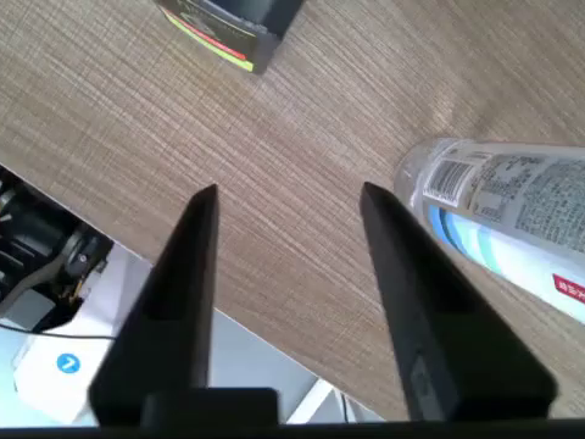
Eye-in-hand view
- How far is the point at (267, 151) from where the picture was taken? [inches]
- 9.3 in
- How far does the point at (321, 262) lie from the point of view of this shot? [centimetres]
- 25.7 cm
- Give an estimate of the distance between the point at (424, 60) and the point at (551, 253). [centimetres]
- 15.3 cm
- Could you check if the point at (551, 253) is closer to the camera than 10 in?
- yes
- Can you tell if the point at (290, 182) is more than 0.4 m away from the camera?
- no
